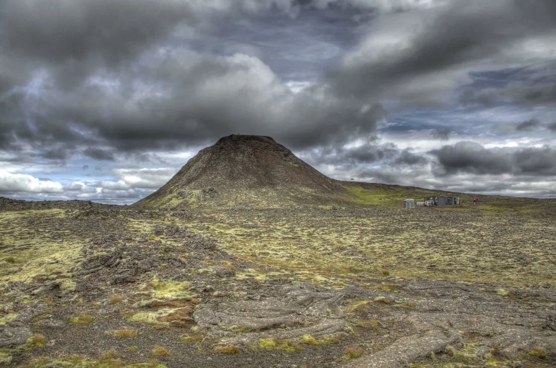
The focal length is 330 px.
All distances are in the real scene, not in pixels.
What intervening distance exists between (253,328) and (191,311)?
5.09 meters

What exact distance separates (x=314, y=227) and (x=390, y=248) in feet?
53.7

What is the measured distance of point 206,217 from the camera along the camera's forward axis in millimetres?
61966

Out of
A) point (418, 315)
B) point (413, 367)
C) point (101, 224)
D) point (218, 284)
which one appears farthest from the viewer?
point (101, 224)

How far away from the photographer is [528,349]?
18187mm

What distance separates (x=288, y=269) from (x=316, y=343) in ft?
53.9

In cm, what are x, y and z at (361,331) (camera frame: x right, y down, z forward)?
(530, 939, 2128)

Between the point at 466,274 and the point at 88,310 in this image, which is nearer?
the point at 88,310

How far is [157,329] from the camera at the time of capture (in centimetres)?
2096

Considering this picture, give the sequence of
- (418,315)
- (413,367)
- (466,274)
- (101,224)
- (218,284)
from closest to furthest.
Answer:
(413,367)
(418,315)
(218,284)
(466,274)
(101,224)

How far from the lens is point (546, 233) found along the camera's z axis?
4878 centimetres

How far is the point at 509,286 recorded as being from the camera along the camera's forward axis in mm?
30252

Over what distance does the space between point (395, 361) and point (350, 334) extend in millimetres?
3984

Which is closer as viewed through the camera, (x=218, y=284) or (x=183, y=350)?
(x=183, y=350)

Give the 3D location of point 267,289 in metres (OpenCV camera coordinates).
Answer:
(-0.91, 8.86, 27.82)

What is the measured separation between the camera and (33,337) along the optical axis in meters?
18.9

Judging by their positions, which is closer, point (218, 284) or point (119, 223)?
point (218, 284)

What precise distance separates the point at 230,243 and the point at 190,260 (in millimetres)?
12724

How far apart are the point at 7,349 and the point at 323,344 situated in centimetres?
1713

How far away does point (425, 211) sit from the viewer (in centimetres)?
7433

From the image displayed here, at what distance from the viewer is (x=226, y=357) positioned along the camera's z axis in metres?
17.9

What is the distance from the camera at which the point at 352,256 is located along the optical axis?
4349cm

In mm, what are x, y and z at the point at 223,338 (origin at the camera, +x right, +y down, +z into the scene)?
(-3211, 9154, 19771)
